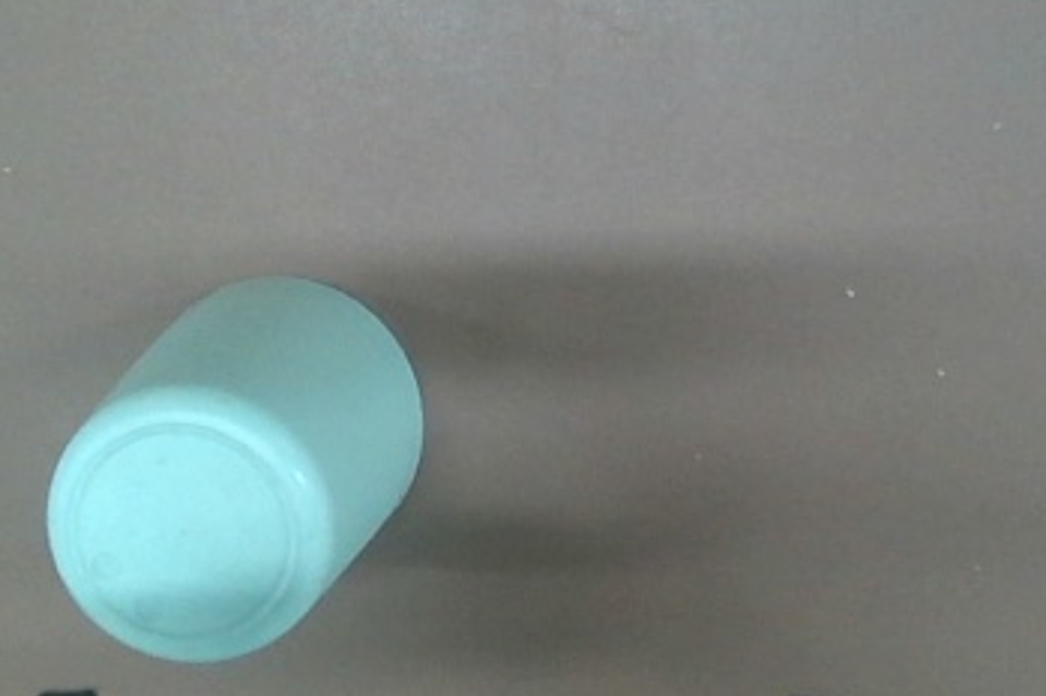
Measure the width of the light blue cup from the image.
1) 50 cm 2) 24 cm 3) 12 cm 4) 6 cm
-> 4
